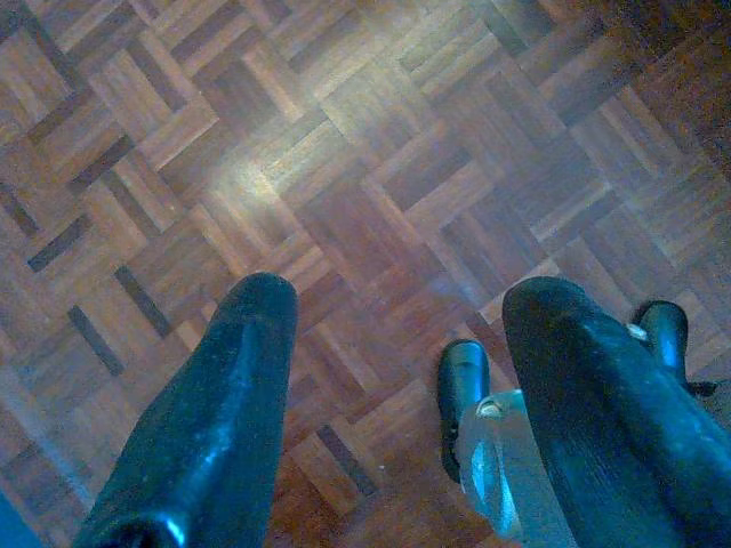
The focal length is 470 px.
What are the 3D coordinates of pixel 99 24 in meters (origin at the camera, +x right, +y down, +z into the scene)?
(-0.401, -0.377, 0.695)

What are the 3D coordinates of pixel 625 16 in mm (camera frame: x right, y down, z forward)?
(357, -360, 643)

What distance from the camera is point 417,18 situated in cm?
65.6

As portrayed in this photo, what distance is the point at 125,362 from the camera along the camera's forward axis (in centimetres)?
70.3

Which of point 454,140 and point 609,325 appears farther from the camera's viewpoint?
point 454,140

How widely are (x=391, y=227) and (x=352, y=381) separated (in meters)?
0.231

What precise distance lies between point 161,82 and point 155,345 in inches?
15.36

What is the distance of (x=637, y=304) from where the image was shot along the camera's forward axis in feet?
2.143

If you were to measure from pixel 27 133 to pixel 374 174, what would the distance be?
1.749 ft

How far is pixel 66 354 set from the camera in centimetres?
71.2

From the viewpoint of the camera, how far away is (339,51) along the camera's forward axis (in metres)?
0.663

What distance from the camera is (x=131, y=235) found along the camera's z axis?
0.698 meters

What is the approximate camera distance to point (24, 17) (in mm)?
706

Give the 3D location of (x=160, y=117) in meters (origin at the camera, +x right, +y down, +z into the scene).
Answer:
(-0.307, -0.235, 0.687)

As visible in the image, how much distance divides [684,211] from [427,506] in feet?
1.812

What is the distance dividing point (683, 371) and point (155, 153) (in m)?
0.813

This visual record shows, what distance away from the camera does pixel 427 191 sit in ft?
2.188

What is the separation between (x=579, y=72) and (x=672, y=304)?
1.149ft

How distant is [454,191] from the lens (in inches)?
26.18

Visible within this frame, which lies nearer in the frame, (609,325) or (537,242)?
(609,325)

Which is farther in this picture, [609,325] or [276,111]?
[276,111]
